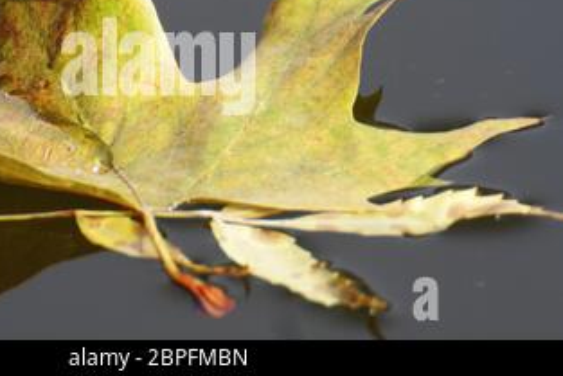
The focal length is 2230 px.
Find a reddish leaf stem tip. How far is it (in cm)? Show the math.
Location: (207, 295)
Endpoints: (177, 276), (229, 312)
Span in the image = sqrt((229 - 177)^2 + (312 - 276)^2) = 63 px
Real span ≈ 1.6 cm
Distance from the camera = focal length * real span / span in the image = 2230 * 1.6 / 63 = 56.6 cm
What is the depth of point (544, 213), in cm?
58.6
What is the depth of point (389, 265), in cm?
57.8
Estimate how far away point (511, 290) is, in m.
0.574
